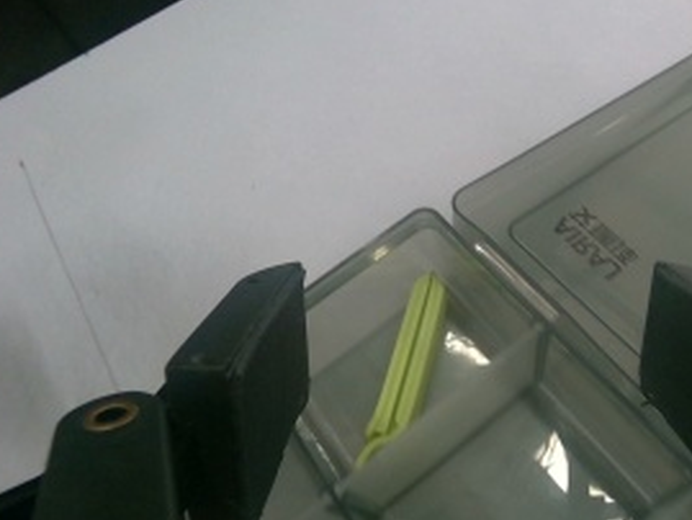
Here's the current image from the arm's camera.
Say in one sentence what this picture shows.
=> A lime-green strip-shaped object sits in a compartment of a clear plastic box on a white surface, with dark gripper fingers in the foreground.
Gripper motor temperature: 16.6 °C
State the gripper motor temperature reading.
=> The gripper motor temperature is 16.6 °C.
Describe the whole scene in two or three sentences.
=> A transparent, divided plastic box stands on a white surface, with a long lime-green object in one of its compartments. A clear panel with dark printed lettering is at the right, next to the compartments. Two dark gripper fingers reach into view from the left and right, and a dark area shows in the top-left corner.
Depth check: is the lime-green strip at (402, 371) in front of the point at (163, 109) from the camera's point of view? Return a boolean.
=> true
When you look at this photo, can you tell me which of the two, the point at (634, 3) or the point at (528, 426), is positioned farther away from the camera that took it?
=> point at (634, 3)
Quick check: how far is the point at (163, 109) from the lime-green strip at (402, 371) (inches)?
=> 7.2
